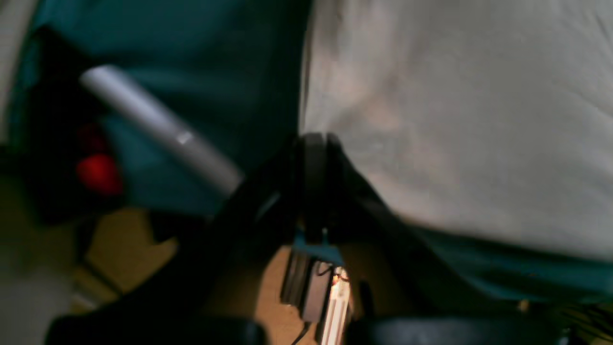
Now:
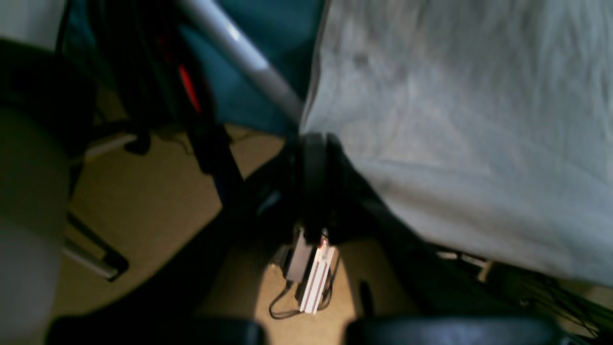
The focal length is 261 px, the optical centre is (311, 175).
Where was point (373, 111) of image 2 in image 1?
hidden
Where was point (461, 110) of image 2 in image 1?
[413, 159]
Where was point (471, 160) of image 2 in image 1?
[432, 214]
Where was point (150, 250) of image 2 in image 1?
hidden
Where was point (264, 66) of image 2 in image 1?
[190, 139]
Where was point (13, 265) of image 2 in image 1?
[15, 329]
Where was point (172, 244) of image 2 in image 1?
hidden
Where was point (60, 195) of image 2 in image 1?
[63, 254]
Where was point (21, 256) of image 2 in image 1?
[23, 319]
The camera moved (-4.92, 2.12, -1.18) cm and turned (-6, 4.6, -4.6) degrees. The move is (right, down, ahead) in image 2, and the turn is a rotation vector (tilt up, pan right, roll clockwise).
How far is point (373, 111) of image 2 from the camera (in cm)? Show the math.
Match in image 1: hidden, so can't triangulate
Depth: about 15.7 cm
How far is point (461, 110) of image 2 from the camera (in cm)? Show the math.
Match in image 1: (413, 159)
Lens distortion: small
Corrected for the turn = (413, 159) rotated by (6, -4.6, 4.6) degrees = (392, 139)
Disparity in x = 392 - 461 = -69 px
Pixels from centre = 392 - 311 = 81 px
Depth = (focal length * move right - pixels from centre * move ahead) / disparity = (261 * (-4.92) - 81 * (-1.18)) / (-69) = (-1284.12 - (-95.58)) / (-69) = -1188.54 / (-69) = 17.2 cm
